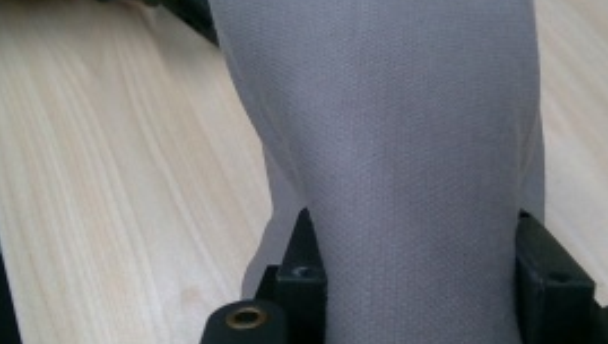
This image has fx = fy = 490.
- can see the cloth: yes
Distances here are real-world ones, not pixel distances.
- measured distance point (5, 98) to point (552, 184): 291 mm
